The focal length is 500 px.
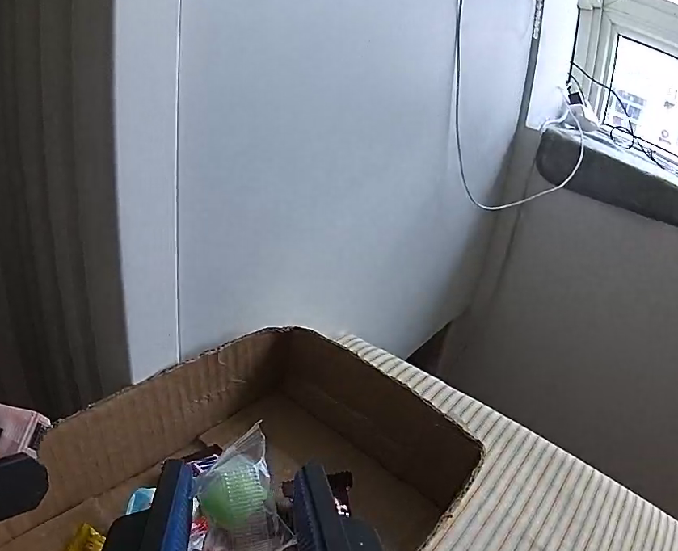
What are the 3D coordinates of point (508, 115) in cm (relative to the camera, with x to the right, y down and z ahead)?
(24.5, -22.9, 65.2)

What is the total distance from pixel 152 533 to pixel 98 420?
0.19m

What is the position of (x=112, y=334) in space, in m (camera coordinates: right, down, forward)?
(-0.121, 0.030, 0.246)

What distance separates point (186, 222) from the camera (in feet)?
0.83

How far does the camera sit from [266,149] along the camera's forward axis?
11.34 inches

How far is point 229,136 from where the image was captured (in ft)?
0.85

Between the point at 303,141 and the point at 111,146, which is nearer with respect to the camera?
the point at 111,146

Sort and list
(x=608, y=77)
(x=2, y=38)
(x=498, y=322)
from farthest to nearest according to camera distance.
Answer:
1. (x=608, y=77)
2. (x=498, y=322)
3. (x=2, y=38)

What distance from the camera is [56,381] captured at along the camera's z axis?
0.35 m

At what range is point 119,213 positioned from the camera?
20.9cm

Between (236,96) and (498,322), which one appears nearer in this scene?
(236,96)

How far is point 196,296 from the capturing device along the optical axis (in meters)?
0.28

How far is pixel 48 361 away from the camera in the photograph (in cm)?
34.0

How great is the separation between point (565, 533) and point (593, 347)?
49.5 cm

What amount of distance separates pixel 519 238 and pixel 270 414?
561mm

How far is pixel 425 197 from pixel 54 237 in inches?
14.25

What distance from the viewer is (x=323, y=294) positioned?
0.41 metres

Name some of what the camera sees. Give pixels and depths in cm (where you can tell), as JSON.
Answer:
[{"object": "white cabinet", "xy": [316, 124], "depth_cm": 31.9}, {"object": "open cardboard box", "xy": [364, 398], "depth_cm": 31.3}, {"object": "striped tablecloth", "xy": [599, 527], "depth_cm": 28.9}, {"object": "green sweet", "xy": [235, 495]}]
